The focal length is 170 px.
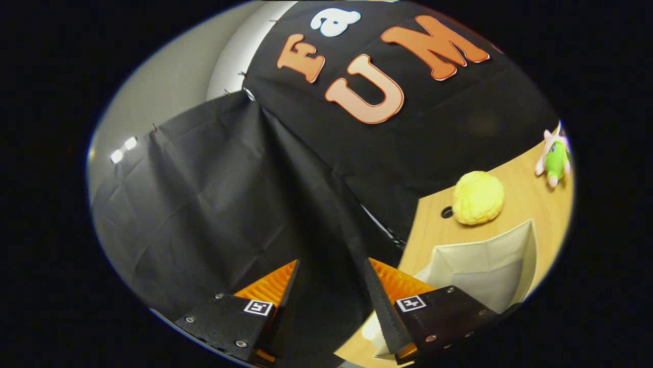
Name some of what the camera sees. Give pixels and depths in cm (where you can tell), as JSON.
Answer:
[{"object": "table", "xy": [520, 204]}, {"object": "storage box", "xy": [490, 261]}, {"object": "black cloth wall", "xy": [219, 204], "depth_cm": 56.5}, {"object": "yellow soft ball", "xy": [477, 197]}, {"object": "small green toy", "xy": [554, 160]}]

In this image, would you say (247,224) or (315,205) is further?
(315,205)

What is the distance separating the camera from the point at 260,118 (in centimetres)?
81.0

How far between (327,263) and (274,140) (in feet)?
2.40

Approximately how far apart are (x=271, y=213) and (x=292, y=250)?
190 millimetres

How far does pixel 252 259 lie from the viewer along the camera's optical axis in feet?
1.77

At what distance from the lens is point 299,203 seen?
720 millimetres

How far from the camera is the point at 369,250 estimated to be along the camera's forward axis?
2.519 feet

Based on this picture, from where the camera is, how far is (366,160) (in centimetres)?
77.5

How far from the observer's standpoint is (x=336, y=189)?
797 mm

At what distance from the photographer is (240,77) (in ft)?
2.97

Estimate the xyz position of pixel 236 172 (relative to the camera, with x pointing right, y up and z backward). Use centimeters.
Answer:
(-41.2, 9.1, -64.5)

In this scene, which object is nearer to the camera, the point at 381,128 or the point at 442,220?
the point at 442,220

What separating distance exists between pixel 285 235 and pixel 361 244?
366 mm

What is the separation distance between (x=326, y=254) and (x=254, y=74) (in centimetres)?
129.5

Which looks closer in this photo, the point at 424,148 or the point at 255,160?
the point at 424,148

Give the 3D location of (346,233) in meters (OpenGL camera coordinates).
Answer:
(0.072, -0.233, -0.773)

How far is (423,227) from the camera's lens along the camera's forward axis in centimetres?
50.4
